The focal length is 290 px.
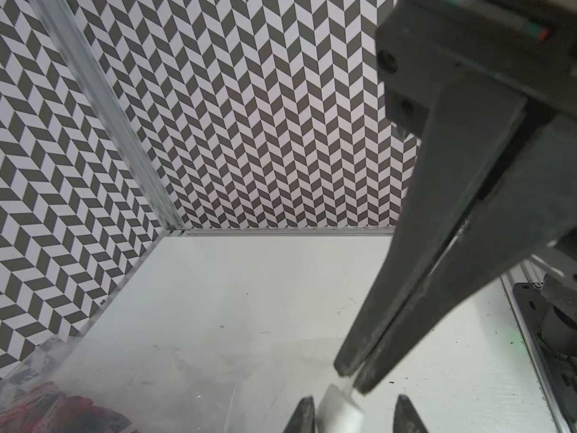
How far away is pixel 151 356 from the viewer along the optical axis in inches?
18.39

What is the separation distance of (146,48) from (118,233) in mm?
325

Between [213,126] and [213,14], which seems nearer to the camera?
[213,14]

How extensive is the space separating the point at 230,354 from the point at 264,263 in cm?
17.5

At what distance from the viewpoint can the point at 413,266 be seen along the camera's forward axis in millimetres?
72

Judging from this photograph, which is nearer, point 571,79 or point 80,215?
point 571,79

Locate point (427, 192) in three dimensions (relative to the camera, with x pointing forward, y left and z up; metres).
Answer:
(0.070, -0.036, 0.006)

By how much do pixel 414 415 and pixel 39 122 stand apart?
622mm

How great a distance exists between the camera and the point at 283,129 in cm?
56.0

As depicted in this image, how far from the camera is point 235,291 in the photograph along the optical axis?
53.2 cm

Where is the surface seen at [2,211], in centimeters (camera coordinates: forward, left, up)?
(46.5, 39.2, 0.4)

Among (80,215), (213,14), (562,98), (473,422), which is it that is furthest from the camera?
(80,215)

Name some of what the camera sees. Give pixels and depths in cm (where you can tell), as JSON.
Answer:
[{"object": "small white zip slider", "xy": [337, 426]}, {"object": "folded shirt", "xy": [49, 432], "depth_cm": 38.0}]

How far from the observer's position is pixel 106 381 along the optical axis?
44.8cm

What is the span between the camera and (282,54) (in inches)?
19.02

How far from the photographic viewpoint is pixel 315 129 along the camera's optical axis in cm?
54.6

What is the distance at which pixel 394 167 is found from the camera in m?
0.553

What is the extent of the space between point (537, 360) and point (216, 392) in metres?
0.424
